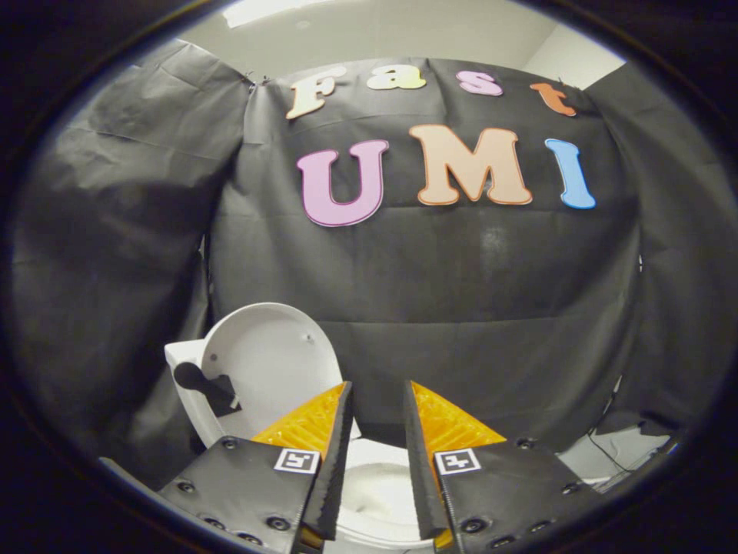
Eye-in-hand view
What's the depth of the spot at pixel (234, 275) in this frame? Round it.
Approx. 78 centimetres

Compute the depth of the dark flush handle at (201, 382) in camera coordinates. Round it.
Approx. 25 centimetres

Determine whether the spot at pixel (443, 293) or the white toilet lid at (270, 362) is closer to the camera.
The white toilet lid at (270, 362)

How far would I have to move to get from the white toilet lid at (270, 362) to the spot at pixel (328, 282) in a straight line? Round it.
Approx. 37 centimetres

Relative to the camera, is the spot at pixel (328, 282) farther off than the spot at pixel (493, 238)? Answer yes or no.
Yes

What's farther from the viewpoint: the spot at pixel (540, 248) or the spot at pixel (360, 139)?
The spot at pixel (360, 139)

